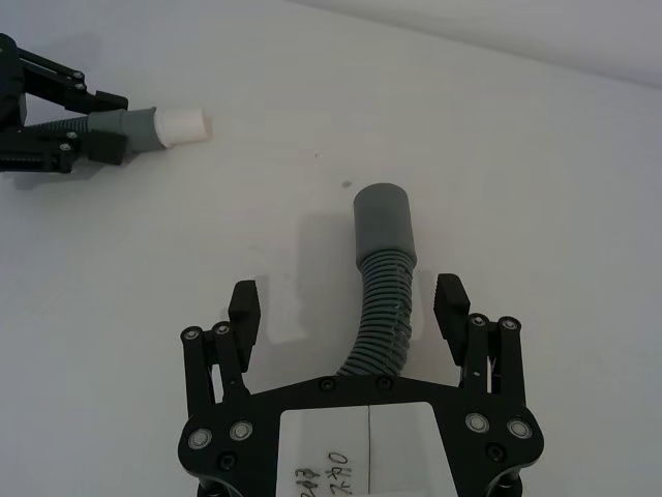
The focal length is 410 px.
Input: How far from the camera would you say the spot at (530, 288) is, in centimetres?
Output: 17.8 centimetres
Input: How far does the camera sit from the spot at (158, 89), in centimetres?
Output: 26.3 centimetres
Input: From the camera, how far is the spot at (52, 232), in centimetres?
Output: 20.9 centimetres
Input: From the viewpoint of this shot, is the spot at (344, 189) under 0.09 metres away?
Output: no
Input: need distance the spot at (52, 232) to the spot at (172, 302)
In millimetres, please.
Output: 83 millimetres
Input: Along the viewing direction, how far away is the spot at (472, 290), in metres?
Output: 0.179 metres
